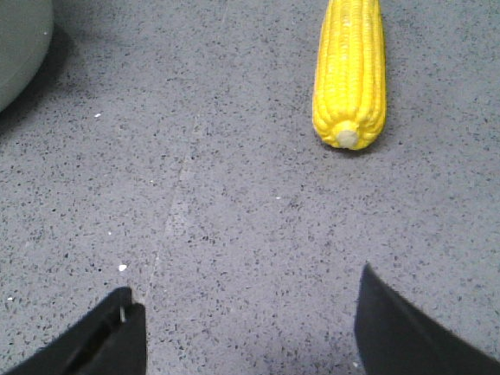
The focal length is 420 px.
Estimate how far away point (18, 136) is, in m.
0.34
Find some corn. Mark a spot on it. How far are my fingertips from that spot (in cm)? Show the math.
Where the fingertips would meet: at (250, 314), depth ≈ 11.7 cm
Corn: at (350, 84), depth ≈ 28.1 cm
Ahead = object depth − fingertip depth = 28.1 − 11.7 = 16.4 cm
Right of the fingertips ≈ 7.0 cm
Down from the fingertips ≈ -10.6 cm
Straight-line distance = √(ahead² + right² + down²) = √(16.4² + 7.0² + (-10.6)²) = 20.7 cm
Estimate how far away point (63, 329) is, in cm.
25.7
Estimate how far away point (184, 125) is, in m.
0.33
